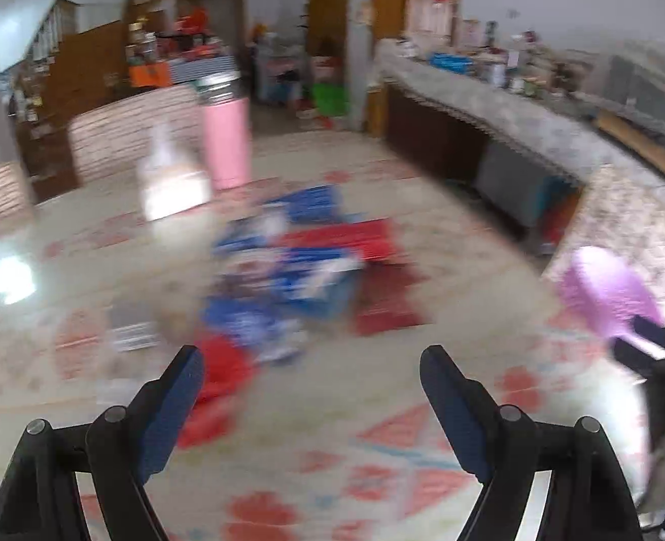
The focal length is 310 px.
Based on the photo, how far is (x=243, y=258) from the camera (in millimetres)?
301

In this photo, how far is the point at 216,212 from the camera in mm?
424

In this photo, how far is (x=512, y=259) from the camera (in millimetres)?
378

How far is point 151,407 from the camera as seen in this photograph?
72 mm

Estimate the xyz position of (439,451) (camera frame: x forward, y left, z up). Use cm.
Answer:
(20.4, -8.5, -14.1)

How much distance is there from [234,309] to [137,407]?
0.181m

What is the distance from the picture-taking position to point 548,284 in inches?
13.56

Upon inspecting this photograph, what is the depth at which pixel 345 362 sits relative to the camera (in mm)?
264

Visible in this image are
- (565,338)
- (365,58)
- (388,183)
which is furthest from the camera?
(365,58)

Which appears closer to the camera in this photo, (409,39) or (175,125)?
(175,125)

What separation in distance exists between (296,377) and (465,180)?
73.37 inches

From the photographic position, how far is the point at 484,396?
8.1 centimetres

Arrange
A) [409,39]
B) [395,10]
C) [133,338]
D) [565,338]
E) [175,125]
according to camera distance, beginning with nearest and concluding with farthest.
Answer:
[133,338] → [565,338] → [175,125] → [409,39] → [395,10]

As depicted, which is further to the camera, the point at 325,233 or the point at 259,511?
the point at 325,233

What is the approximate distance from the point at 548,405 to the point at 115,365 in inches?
16.35

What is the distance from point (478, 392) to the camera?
8.3 cm

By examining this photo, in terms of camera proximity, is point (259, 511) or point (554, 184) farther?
point (554, 184)

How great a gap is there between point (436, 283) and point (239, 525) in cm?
30.3

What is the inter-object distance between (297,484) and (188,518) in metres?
0.087

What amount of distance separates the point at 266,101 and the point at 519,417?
4200 mm

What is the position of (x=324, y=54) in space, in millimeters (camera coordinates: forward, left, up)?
(3157, 54, 2638)

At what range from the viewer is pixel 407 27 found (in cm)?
213.5

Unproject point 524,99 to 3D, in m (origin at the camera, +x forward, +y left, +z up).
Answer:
(0.852, -0.712, 0.614)
